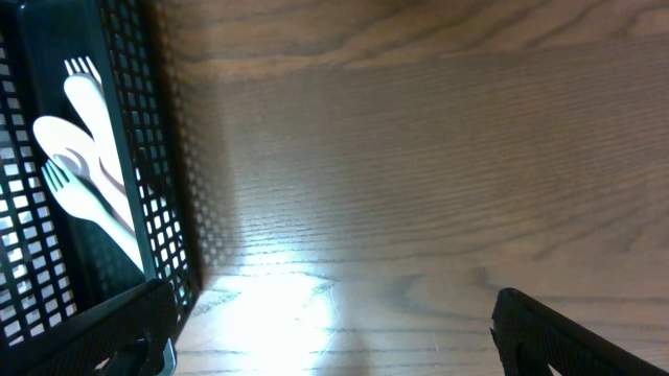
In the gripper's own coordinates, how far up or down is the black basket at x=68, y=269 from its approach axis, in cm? 11.2 down
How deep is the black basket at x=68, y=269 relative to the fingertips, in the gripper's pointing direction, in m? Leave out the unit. 0.156
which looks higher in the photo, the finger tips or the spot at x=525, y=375 The finger tips
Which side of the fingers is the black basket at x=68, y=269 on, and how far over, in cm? 22.4 to the left
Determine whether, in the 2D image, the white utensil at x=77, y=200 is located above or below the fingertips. Above
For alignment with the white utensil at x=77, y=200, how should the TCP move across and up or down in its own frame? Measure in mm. 198 to the left, 47 down
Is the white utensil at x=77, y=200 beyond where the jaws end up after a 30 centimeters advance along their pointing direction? No
